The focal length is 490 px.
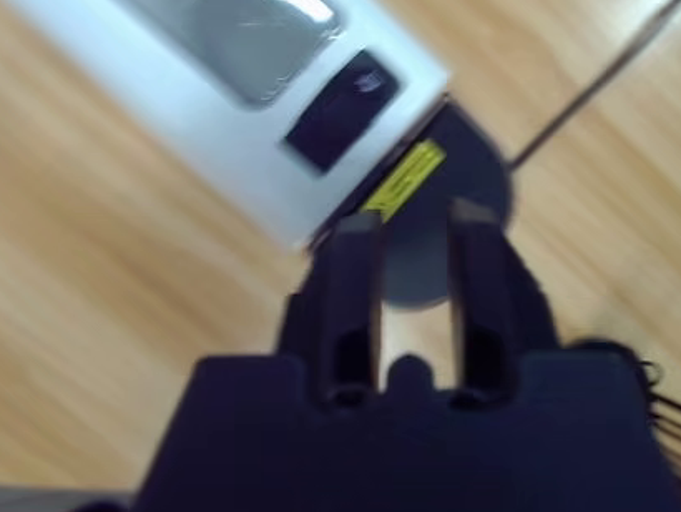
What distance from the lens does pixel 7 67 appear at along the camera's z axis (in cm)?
37.6

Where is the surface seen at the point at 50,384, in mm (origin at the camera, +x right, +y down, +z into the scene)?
(-206, 92, 387)

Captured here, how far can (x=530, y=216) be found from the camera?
1.332 feet

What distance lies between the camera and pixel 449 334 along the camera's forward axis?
40.6 centimetres

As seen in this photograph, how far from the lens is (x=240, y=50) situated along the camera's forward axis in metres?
0.17

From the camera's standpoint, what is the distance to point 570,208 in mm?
408

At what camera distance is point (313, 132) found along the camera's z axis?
0.18 metres

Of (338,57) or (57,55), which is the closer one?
(338,57)

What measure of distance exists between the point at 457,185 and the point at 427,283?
0.05 m

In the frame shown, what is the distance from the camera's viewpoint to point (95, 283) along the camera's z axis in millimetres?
386

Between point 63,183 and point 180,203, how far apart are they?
0.261 feet

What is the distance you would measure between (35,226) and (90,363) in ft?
0.34

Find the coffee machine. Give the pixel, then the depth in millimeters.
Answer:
(180, 17), 174 millimeters

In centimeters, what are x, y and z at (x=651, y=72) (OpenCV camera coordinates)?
(28.0, -16.6, 40.7)

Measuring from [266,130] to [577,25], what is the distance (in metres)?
0.36

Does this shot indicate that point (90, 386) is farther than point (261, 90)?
Yes

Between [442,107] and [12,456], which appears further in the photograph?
[12,456]

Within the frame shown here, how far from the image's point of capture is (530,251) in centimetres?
40.8
